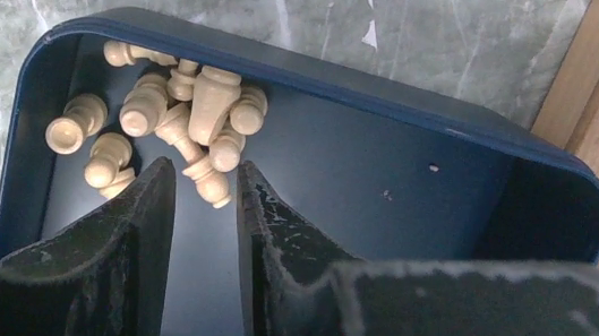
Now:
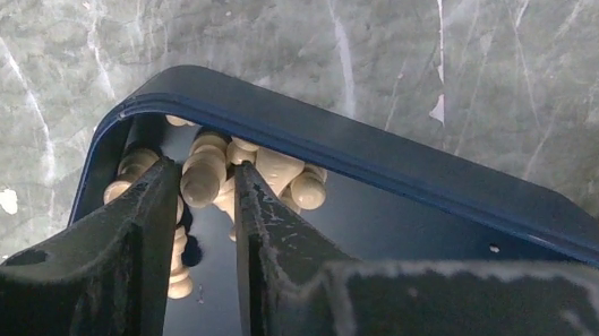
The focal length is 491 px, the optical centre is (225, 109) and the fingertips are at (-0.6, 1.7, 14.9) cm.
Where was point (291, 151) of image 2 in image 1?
[230, 66]
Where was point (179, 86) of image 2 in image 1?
[113, 15]
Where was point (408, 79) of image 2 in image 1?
[338, 7]
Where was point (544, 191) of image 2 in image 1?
[476, 108]
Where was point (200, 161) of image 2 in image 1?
[140, 95]
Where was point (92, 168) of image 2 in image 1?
[24, 102]
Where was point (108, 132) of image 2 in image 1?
[36, 60]
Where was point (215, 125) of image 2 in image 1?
[152, 47]
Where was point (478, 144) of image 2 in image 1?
[411, 66]
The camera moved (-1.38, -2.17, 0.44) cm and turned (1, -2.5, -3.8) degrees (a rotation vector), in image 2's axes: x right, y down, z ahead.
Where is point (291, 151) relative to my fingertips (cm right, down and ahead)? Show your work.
In image 1: (230, 66)
Lens distortion: small
With the camera's turn undone = (230, 66) rotated by (-1, 2.5, 3.8) degrees = (254, 76)
Parallax in y = 76 − 151 = -75 px
Pixels from centre = 76 − 109 = -33 px
Depth = (focal length × move down − pixels from centre × move ahead) ÷ parallax = (491 × (-2.17) − (-33) × 0.44) ÷ (-75) = (-1065.47 − (-14.52)) ÷ (-75) = -1050.95 ÷ (-75) = 14.0 cm
Right of the camera = (x − centre x) × depth ÷ focal length = (291 − 225) × 14.0 ÷ 491 = 1.9 cm
Down from the camera = (y − centre y) × depth ÷ focal length = (151 − 109) × 14.0 ÷ 491 = 1.2 cm
From the fingertips = (right, down, depth) − fingertips = (1.9, 1.2, 14.0) − (-0.6, 1.7, 14.9) = (2.5, -0.5, -0.9) cm
Would closing now pinch that exact spot? maybe
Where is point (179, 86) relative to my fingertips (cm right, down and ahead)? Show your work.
In image 1: (113, 15)
Lens distortion: small
With the camera's turn undone = (113, 15) rotated by (-1, 2.5, 3.8) degrees = (142, 18)
Parallax in y = 18 − 86 = -68 px
Pixels from centre = 18 − 109 = -91 px
Depth = (focal length × move down − pixels from centre × move ahead) ÷ parallax = (491 × (-2.17) − (-91) × 0.44) ÷ (-68) = (-1065.47 − (-40.04)) ÷ (-68) = -1025.43 ÷ (-68) = 15.1 cm
Right of the camera = (x − centre x) × depth ÷ focal length = (179 − 225) × 15.1 ÷ 491 = -1.4 cm
Down from the camera = (y − centre y) × depth ÷ focal length = (86 − 109) × 15.1 ÷ 491 = -0.7 cm
From the fingertips = (right, down, depth) − fingertips = (-1.4, -0.7, 15.1) − (-0.6, 1.7, 14.9) = (-0.8, -2.4, 0.2) cm
Would closing now pinch that exact spot? no
